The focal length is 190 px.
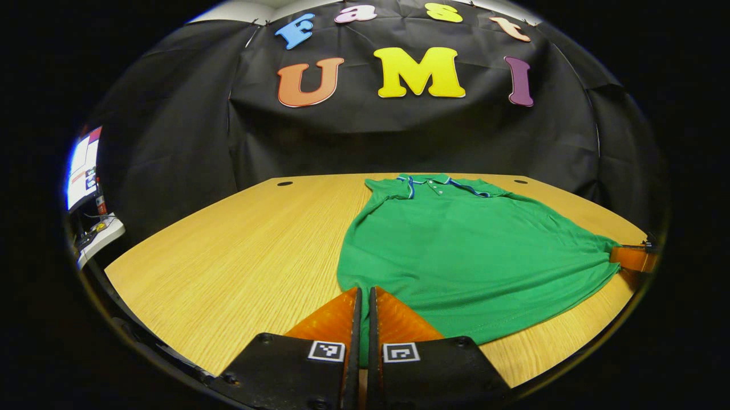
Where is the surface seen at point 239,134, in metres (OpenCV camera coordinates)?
(-0.580, -0.394, 0.641)

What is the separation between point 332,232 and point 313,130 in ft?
1.904

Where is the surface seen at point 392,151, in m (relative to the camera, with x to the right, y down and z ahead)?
(0.109, -0.249, 0.669)

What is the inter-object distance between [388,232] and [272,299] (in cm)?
17.7

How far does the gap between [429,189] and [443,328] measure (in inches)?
14.47

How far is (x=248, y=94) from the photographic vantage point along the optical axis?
0.558 meters

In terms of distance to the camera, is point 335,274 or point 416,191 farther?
point 416,191

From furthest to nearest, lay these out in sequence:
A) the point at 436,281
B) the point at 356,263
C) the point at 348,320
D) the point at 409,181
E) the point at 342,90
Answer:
the point at 342,90 > the point at 409,181 > the point at 356,263 > the point at 436,281 > the point at 348,320

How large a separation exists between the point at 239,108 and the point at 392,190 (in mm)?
825

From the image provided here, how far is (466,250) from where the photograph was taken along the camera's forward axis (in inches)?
7.58

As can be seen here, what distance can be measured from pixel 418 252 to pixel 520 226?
0.199 metres

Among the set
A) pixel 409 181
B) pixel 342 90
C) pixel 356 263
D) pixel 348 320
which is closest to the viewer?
pixel 348 320

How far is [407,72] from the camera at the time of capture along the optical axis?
498 mm

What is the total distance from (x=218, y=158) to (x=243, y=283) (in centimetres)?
78.9

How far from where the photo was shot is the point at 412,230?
25.3 cm

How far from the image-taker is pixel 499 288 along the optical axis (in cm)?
12.1

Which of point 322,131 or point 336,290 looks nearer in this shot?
point 336,290

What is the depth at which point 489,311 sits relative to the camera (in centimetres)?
10.4

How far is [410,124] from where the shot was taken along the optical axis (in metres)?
0.603

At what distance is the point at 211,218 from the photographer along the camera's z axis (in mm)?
316

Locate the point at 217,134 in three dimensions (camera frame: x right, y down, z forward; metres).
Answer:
(-0.669, -0.384, 0.570)

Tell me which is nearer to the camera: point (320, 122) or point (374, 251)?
point (374, 251)

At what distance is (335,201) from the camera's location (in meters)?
0.384
